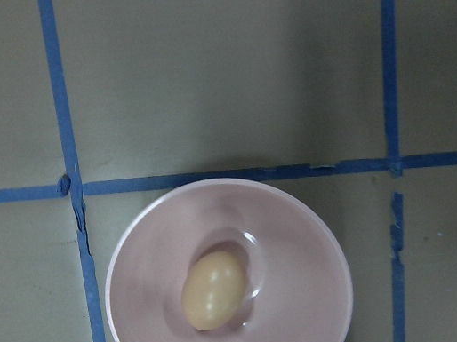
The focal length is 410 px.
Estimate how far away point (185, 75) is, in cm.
26.8
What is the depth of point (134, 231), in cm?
22.0
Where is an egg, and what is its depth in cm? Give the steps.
Pixel: (215, 284)
Endpoints: (200, 330), (226, 251)
Size in the image = sqrt((226 - 200)**2 + (330 - 251)**2) = 83 px
Physical size ~ 5.4 cm
Distance = focal length * physical size / size in the image = 410 * 5.4 / 83 = 26.7 cm
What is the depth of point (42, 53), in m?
0.264
